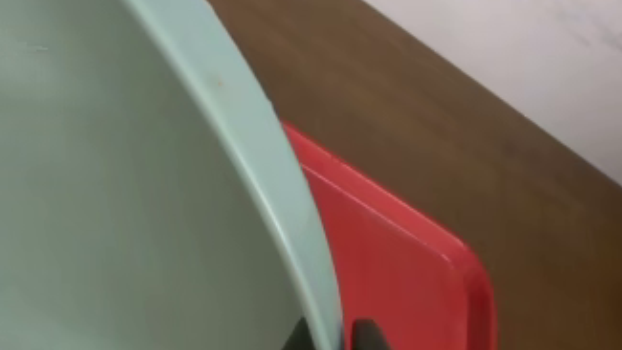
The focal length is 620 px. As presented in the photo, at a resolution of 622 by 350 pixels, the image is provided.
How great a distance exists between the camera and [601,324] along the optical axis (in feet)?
2.00

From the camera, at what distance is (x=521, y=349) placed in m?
0.52

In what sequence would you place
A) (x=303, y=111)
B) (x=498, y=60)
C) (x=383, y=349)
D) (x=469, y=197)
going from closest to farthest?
1. (x=383, y=349)
2. (x=303, y=111)
3. (x=469, y=197)
4. (x=498, y=60)

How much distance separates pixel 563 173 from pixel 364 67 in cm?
29.5

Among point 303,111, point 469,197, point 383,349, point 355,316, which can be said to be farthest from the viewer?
point 469,197

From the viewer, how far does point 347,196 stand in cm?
47.2

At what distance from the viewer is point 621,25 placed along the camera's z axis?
0.60 m

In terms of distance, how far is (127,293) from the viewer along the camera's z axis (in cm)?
12.4

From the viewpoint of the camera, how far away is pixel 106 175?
0.356 feet

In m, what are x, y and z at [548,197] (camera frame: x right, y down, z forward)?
(0.256, 0.024, 0.662)

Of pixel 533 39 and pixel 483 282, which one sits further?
pixel 533 39

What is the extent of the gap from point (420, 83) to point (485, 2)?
0.341ft

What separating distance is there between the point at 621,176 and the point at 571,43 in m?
0.24

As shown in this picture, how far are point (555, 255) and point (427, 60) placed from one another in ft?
0.78

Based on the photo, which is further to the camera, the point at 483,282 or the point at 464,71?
the point at 464,71

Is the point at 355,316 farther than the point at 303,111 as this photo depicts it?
No

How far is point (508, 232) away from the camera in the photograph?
586 millimetres

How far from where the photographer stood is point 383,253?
0.47 m

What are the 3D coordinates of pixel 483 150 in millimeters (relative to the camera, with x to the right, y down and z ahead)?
(177, -26, 628)

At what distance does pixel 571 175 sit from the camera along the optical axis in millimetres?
720

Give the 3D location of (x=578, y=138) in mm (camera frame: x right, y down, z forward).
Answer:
(323, -44, 732)

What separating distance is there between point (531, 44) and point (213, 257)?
606 mm

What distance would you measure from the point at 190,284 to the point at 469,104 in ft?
1.92
